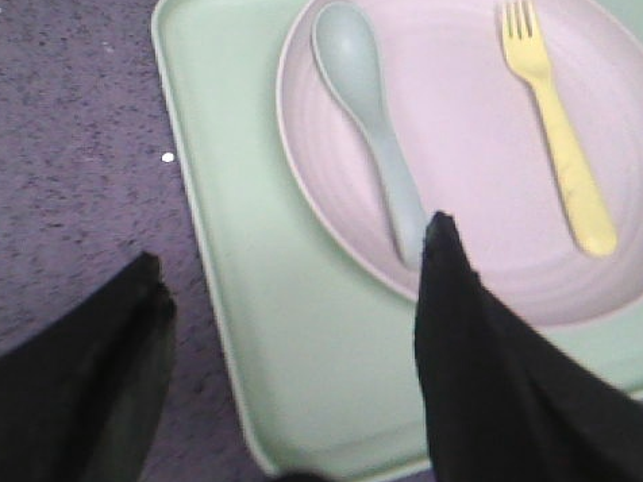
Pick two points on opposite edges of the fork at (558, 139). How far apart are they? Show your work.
Actual size: about 15.9 cm
Edge pixels: (508, 2), (601, 255)
Size in pixels = sqrt((601 - 508)^2 + (255 - 2)^2) = 270 px
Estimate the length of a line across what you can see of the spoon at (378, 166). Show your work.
Actual size: about 14.4 cm
Edge pixels: (332, 3), (407, 266)
Size in pixels = sqrt((407 - 332)^2 + (266 - 3)^2) = 273 px
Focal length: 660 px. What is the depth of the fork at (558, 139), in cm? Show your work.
Depth = focal length * actual size / size in pixels = 660 * 15.9 / 270 = 38.9 cm
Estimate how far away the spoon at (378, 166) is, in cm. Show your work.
Depth = focal length * actual size / size in pixels = 660 * 14.4 / 273 = 34.8 cm
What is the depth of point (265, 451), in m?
0.271
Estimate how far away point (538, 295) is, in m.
0.323
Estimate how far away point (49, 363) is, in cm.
7.9
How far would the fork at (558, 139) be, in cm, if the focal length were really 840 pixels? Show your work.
Depth = focal length * actual size / size in pixels = 840 * 15.9 / 270 = 49.5 cm
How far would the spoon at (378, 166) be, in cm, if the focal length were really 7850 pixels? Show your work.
Depth = focal length * actual size / size in pixels = 7850 * 14.4 / 273 = 414.1 cm
